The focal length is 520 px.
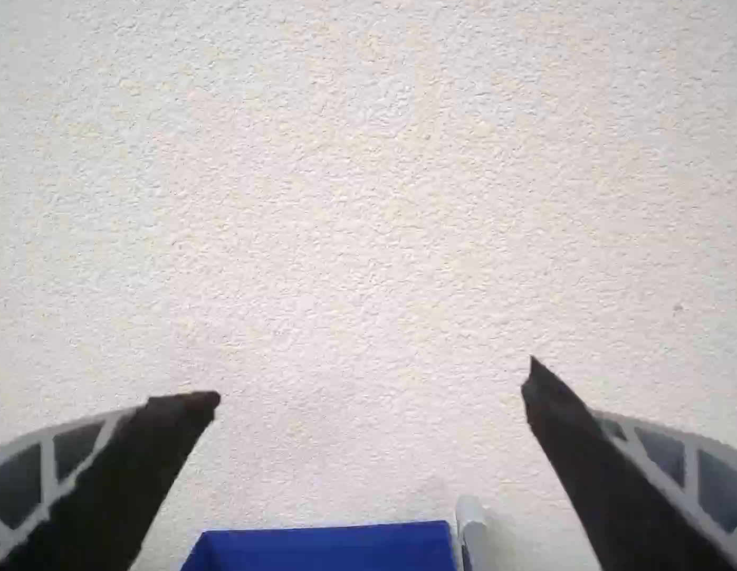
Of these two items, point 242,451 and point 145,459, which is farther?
point 242,451

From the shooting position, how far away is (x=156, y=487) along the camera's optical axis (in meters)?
0.095

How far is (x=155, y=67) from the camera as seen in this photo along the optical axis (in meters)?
0.294

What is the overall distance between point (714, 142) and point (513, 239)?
131 millimetres

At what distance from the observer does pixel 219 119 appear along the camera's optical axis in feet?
0.978

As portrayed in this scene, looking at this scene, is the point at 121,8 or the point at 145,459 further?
the point at 121,8

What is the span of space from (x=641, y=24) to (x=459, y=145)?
0.409 ft

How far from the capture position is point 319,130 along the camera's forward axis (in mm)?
295

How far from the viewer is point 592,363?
312 millimetres

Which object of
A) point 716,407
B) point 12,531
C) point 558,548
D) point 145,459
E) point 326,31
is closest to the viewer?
point 12,531

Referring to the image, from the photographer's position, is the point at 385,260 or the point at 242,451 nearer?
the point at 385,260

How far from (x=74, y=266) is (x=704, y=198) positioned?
396mm

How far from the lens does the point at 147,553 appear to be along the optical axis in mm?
368

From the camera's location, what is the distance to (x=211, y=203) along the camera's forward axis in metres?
0.309

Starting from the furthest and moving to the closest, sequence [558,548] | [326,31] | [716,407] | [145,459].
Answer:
[558,548], [716,407], [326,31], [145,459]

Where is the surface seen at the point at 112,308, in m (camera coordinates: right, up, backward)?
(-0.169, -0.016, -0.329)

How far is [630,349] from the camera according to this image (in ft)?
1.009

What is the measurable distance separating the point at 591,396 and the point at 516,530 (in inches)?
4.20

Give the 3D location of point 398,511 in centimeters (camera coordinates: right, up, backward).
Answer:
(2.0, -15.3, -34.4)

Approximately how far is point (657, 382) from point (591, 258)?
92mm

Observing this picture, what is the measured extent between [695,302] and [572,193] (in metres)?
0.104

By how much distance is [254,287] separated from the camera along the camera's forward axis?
1.046 ft

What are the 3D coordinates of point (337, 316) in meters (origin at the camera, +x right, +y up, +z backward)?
(-0.019, -0.019, -0.318)
